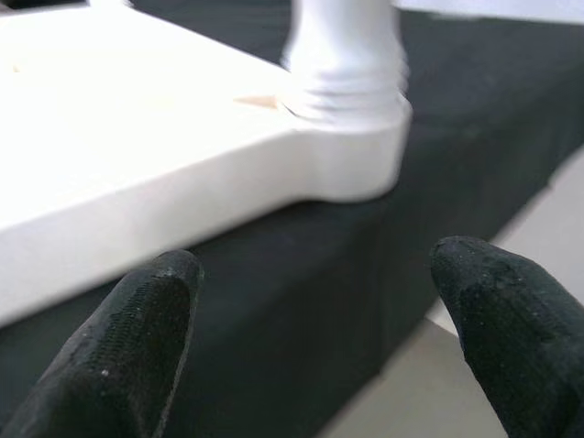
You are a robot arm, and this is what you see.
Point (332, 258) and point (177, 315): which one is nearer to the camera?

point (177, 315)

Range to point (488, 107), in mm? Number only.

317

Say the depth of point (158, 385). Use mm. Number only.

69

